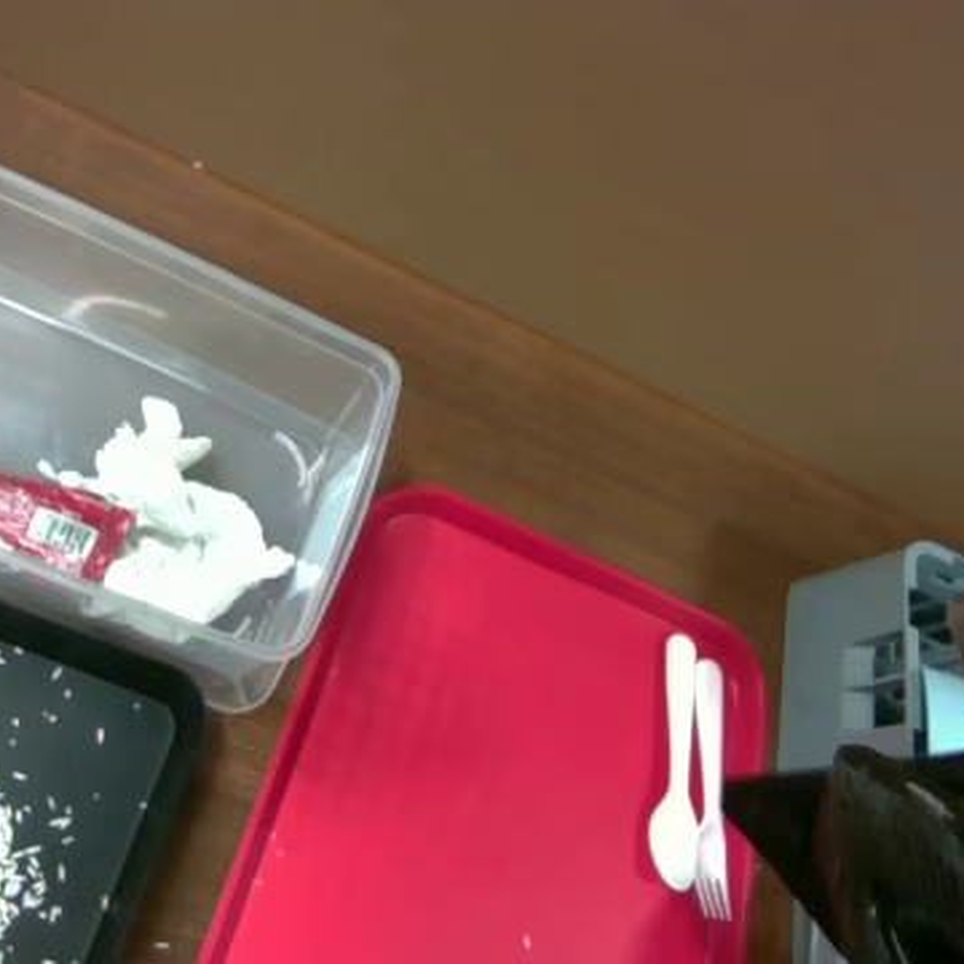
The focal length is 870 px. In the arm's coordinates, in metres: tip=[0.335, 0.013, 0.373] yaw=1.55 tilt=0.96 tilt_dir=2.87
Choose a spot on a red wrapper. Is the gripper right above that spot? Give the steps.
Red wrapper: at (49, 520)
Going straight down, the gripper lands at: (135, 883)
Gap right in the image ≈ -0.067 m
Gap up in the image ≈ 0.167 m
Image right, in the arm's axes = (cos(yaw), sin(yaw)) = (cos(1.55), sin(1.55)) = (0.021, 1.000)
Image up, in the arm's axes = (-sin(yaw), cos(yaw)) = (-1.000, 0.021)
Move = gap right × image right + gap up × image up = -0.067 × (0.021, 1.000) + 0.167 × (-1.000, 0.021) = (-0.168, -0.063) m
Target = tip + move = (0.335, 0.013) + (-0.168, -0.063) = (0.167, -0.050) m
Length of the move = √((-0.168)² + (-0.063)²) = 0.179 m
Lined up (within 0.02 m)? 0.179 ≥ 0.02, so no
